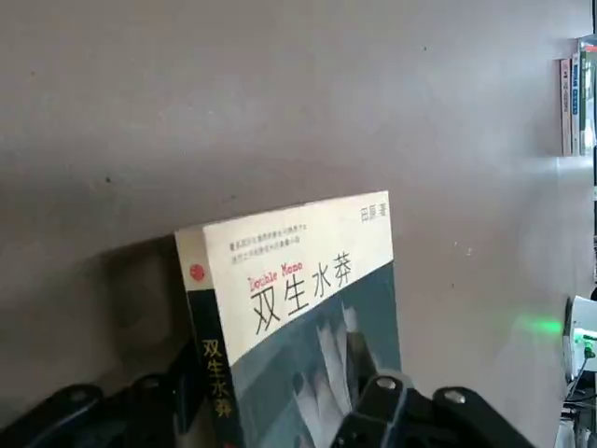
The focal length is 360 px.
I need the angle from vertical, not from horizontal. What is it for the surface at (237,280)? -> 76 deg.
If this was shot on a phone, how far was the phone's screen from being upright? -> 44 deg.
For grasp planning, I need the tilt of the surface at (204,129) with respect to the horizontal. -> 0 deg.
